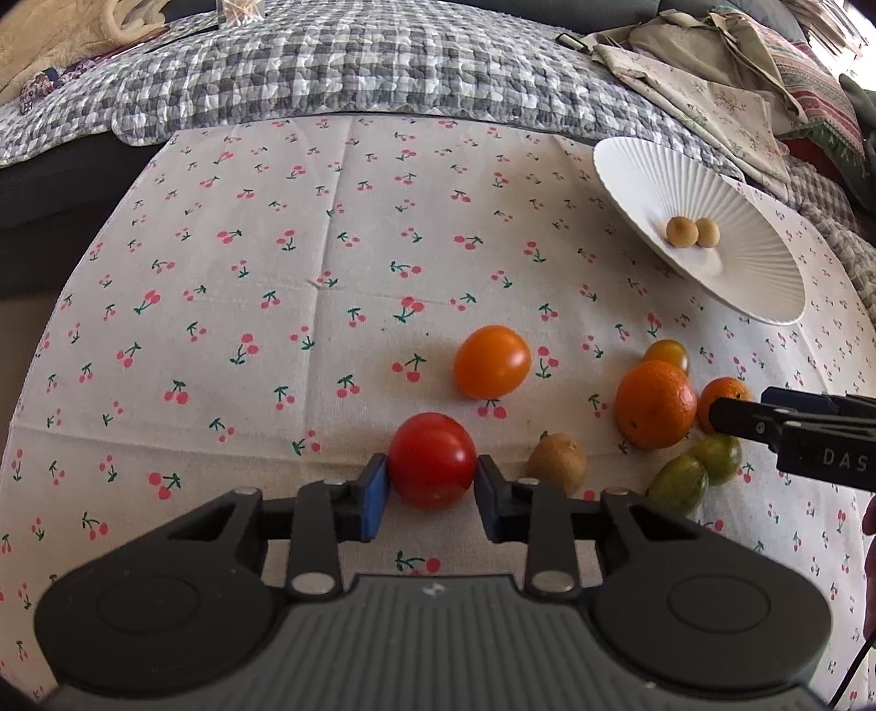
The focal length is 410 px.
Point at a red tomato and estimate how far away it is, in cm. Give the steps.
Position in the image: (430, 458)
Edges: (431, 412), (431, 509)
Size in the image = 509 − 412 = 97 px
True size ≈ 3.5 cm
Depth = focal length × true size ÷ size in the image = 410 × 3.5 ÷ 97 = 14.8 cm
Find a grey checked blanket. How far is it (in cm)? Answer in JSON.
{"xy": [436, 58], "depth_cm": 31.4}
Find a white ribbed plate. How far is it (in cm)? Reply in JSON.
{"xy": [652, 184], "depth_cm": 29.8}
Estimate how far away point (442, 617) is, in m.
0.053
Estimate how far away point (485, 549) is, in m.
0.157
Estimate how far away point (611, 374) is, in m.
0.208
